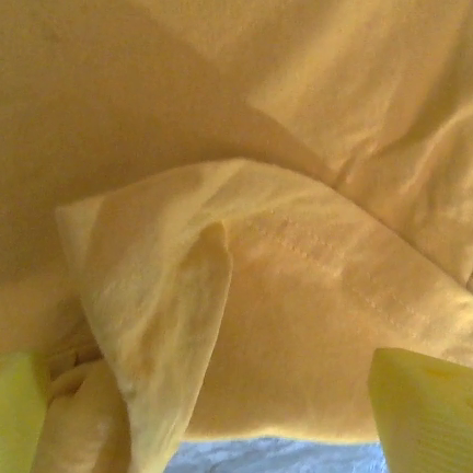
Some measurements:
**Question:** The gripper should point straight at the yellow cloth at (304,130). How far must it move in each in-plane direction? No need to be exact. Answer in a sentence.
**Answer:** To center the yellow cloth at (304,130) on the tool axis, the gripper moves 3 cm to the right and 4 cm up.

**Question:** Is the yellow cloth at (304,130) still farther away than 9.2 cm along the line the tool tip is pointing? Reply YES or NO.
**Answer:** NO.

